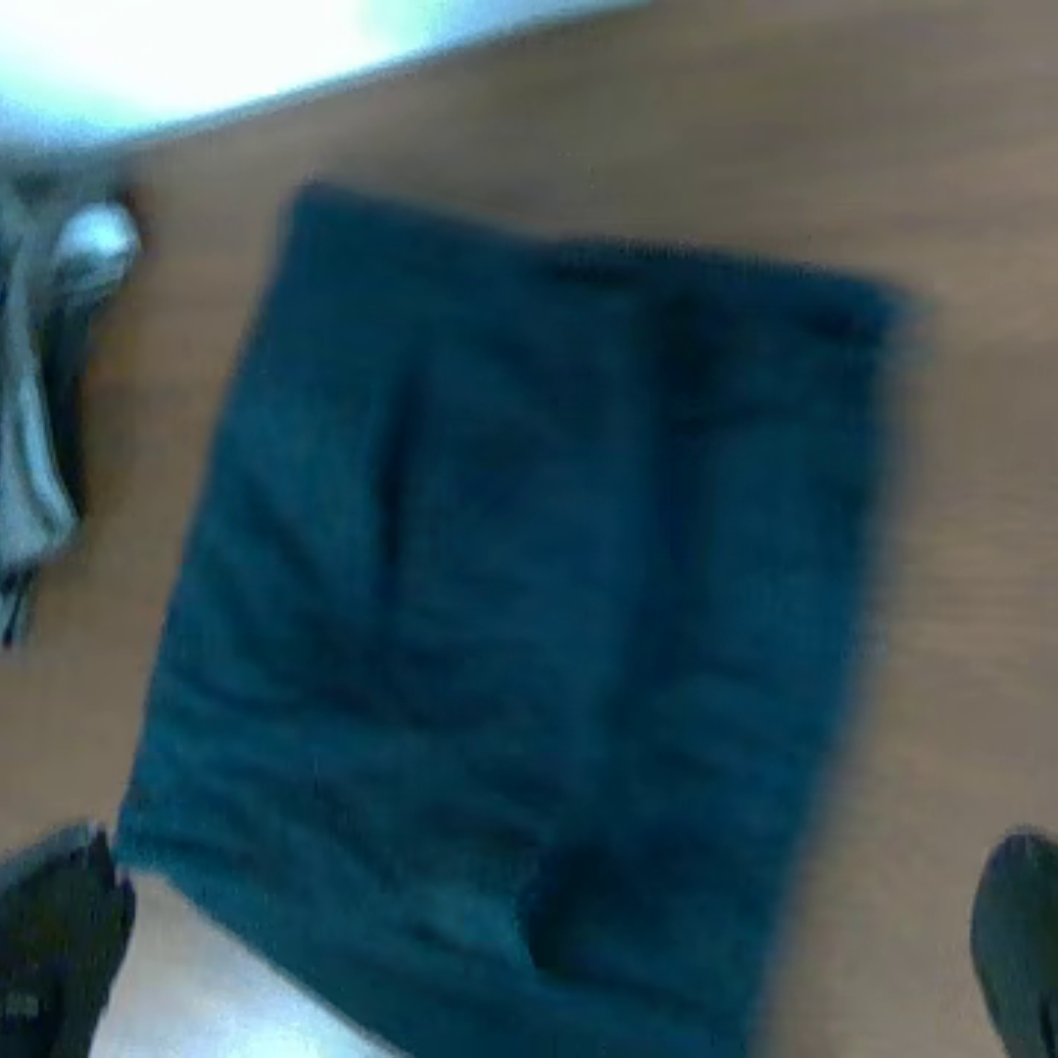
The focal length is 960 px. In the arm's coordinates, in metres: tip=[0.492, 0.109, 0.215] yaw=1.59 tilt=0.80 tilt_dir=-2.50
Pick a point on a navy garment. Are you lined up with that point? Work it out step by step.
Navy garment: pixel (495, 703)
Going straight down, the gripper lands at: (938, 773)
Offset right in the picture ≈ -0.145 m
Offset up in the picture ≈ 0.020 m
Picture right, in the arm's axes = (cos(yaw), sin(yaw)) = (cos(1.59), sin(1.59)) = (-0.019, 1.000)
Picture up, in the arm's axes = (-sin(yaw), cos(yaw)) = (-1.000, -0.019)
Move = offset right * picture right + offset up * picture up = -0.145 * (-0.019, 1.000) + 0.020 * (-1.000, -0.019) = (-0.017, -0.145) m
Goal = tip + move = (0.492, 0.109) + (-0.017, -0.145) = (0.475, -0.036) m
Length of the move = sqrt((-0.017)^2 + (-0.145)^2) = 0.146 m
Lined up (within 0.02 m)? 0.146 >= 0.02, so no
